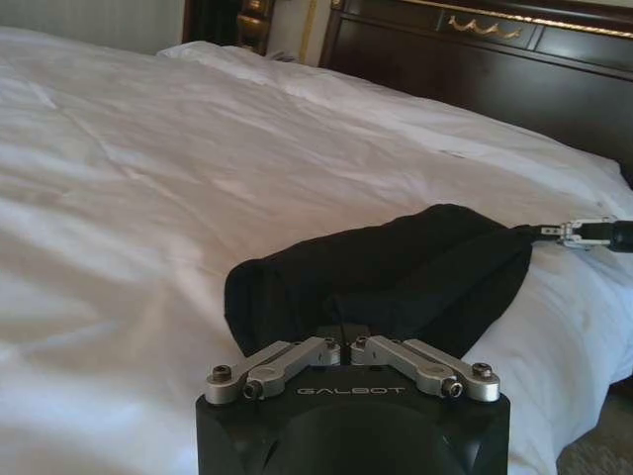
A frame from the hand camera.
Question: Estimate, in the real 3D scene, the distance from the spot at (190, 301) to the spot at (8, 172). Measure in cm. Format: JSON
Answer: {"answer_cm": 27.9}

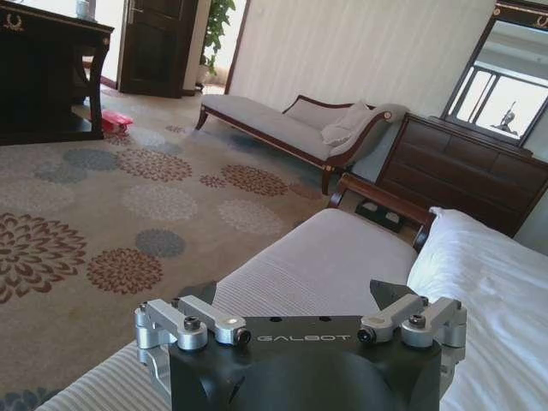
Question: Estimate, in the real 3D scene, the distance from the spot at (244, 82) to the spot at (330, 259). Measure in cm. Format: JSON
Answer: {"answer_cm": 337.8}

